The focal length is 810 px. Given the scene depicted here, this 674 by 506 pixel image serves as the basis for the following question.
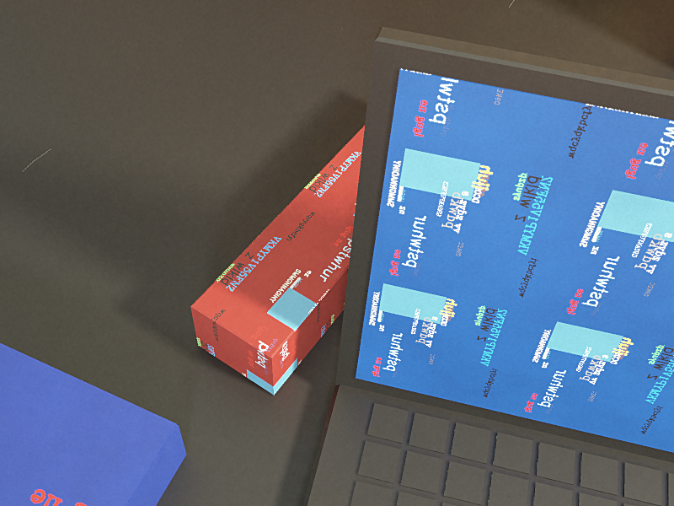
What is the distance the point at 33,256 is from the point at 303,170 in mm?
157

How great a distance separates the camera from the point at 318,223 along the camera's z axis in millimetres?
403

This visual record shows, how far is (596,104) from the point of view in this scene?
244 mm

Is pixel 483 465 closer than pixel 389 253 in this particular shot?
No

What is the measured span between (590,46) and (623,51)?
0.02 m

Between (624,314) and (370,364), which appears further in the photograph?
(370,364)

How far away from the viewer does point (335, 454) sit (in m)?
0.36

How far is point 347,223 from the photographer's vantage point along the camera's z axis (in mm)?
404

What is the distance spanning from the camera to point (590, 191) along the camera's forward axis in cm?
26.6

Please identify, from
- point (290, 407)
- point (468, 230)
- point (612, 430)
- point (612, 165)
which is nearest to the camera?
point (612, 165)

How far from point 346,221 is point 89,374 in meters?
0.14

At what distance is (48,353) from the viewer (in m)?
0.40

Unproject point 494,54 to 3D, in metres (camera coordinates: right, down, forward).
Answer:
(0.047, -0.060, 0.243)

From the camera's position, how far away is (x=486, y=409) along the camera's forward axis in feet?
1.20

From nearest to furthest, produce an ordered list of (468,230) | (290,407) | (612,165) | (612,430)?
(612,165) < (468,230) < (612,430) < (290,407)

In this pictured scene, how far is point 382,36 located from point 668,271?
130 millimetres

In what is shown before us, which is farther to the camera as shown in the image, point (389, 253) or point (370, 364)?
point (370, 364)

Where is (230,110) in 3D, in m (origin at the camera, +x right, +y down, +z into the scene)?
(-0.066, -0.089, 0.502)

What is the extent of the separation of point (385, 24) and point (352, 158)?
0.549 feet

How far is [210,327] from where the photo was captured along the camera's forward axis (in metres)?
0.38

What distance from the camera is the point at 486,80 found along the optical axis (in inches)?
9.70

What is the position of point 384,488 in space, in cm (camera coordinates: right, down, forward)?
(2.0, 10.1, 34.8)

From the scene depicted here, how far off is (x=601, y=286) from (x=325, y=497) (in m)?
0.15
